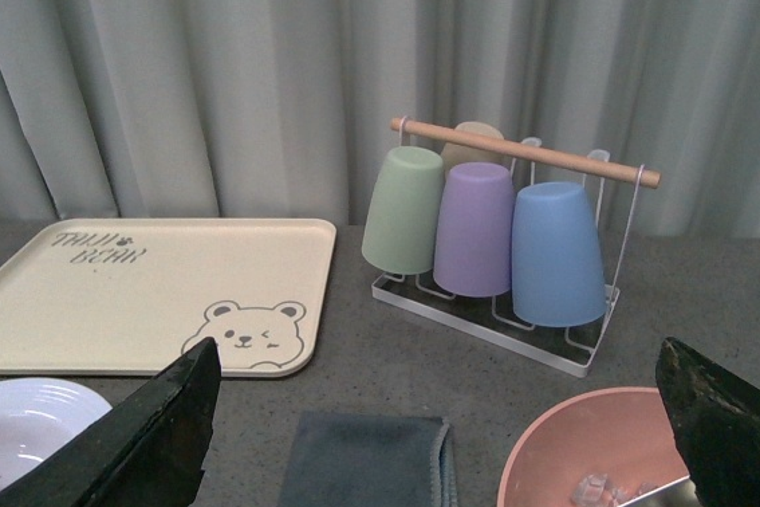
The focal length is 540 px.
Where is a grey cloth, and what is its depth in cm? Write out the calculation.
Location: (370, 479)
Edges: (283, 480), (455, 480)
Size in pixels = 455 − 283 = 172 px
True size ≈ 12.2 cm
Distance = focal length × true size ÷ size in pixels = 540 × 12.2 ÷ 172 = 38.3 cm
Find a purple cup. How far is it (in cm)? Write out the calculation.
Location: (477, 205)
Edges: (470, 295), (477, 162)
Size in pixels = √((477 − 470)² + (295 − 162)²) = 133 px
True size ≈ 11.8 cm
Distance = focal length × true size ÷ size in pixels = 540 × 11.8 ÷ 133 = 47.9 cm
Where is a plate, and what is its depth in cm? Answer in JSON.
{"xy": [12, 423], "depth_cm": 41.1}
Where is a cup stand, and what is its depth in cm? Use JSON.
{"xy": [568, 352], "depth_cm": 49.1}
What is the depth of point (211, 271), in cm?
62.1
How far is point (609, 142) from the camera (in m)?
0.67
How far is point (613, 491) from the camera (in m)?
0.34
